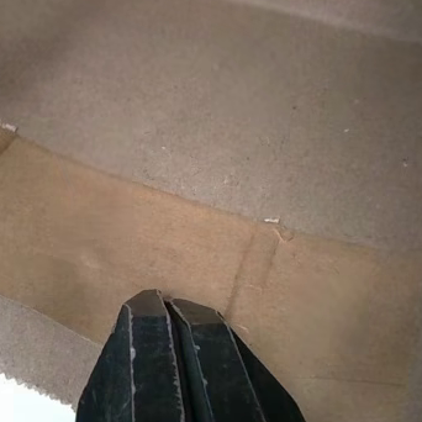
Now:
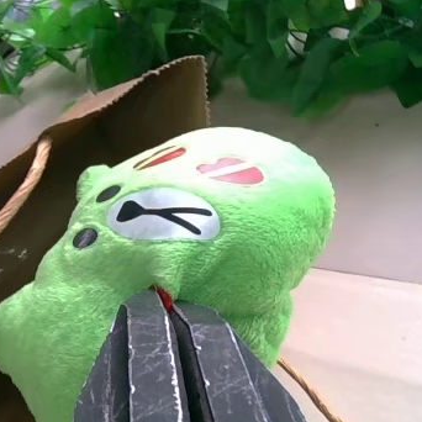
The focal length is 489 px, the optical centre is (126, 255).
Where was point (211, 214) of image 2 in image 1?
out of view
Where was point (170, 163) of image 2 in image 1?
out of view
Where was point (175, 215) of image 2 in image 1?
out of view
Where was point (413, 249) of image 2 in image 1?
out of view
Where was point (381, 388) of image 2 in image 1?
out of view
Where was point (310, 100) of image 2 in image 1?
out of view
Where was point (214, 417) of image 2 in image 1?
on the gripper
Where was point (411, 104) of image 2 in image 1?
out of view
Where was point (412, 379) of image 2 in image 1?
out of view
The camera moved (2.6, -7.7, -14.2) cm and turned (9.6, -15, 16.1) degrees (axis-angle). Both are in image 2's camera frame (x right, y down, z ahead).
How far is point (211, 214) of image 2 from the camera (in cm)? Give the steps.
Same point in image 1: out of view, so can't triangulate
Depth by eye: about 11.4 cm
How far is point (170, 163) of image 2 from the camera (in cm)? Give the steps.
Same point in image 1: out of view, so can't triangulate
Depth by eye: about 13.9 cm
